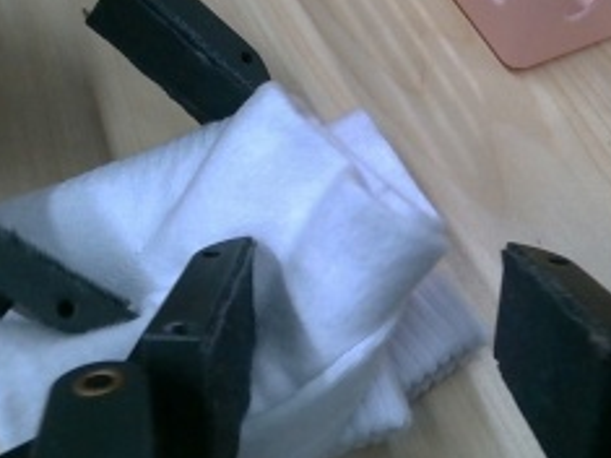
The distance from the camera to point [315, 417] is 9.1 centimetres.
Looking through the camera, point [492, 147] is about 14.7 centimetres away.
The distance from point [315, 417] to point [22, 300] is 5.1 centimetres.
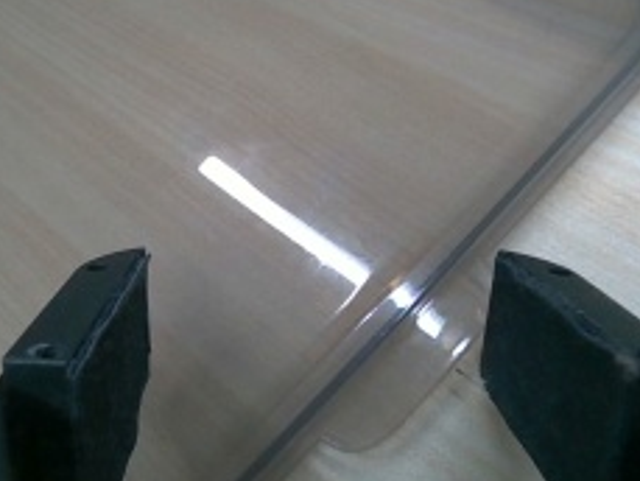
The distance from the camera to point [551, 104] is 14.1 centimetres.
Looking through the camera, point [624, 79] is about 14.4 centimetres away.
The distance from point [252, 468] to point [504, 342] is 4.8 centimetres.
